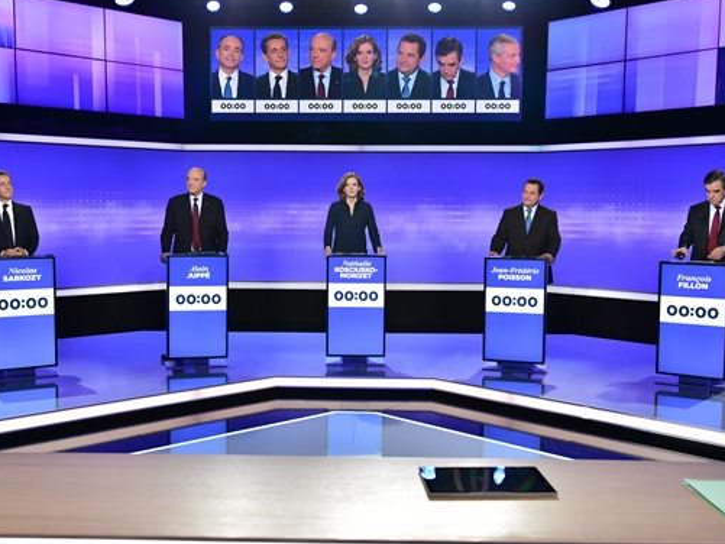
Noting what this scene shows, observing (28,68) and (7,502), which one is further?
(28,68)

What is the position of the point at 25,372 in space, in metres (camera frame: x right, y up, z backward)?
(-2.34, -0.70, -5.14)

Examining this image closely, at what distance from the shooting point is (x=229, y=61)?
6.92 meters

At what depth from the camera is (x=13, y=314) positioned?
4835 millimetres

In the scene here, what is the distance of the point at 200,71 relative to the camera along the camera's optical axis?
6939 mm

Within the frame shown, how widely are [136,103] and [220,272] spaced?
239 centimetres

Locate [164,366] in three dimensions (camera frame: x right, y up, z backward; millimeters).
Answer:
(-1460, -698, -5475)

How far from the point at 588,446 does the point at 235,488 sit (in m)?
3.12

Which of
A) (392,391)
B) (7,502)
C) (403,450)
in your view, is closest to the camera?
(7,502)

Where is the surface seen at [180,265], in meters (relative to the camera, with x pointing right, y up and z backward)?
(-1.30, 0.05, -5.33)

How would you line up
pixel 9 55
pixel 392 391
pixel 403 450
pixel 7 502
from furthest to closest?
pixel 9 55 > pixel 392 391 > pixel 403 450 > pixel 7 502

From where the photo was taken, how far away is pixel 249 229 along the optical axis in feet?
23.8

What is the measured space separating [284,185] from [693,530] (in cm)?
618

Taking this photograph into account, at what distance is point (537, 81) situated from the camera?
691 cm

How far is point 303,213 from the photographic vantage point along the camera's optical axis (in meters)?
7.24

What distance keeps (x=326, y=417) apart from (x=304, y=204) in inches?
119

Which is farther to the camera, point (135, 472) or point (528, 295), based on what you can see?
point (528, 295)

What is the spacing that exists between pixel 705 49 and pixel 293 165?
145 inches

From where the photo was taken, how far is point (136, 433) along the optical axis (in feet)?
14.2

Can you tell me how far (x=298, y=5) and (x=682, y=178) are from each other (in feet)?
12.1

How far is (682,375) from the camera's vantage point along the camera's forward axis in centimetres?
493

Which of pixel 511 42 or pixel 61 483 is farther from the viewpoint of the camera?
pixel 511 42

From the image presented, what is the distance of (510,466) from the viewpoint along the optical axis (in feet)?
5.51
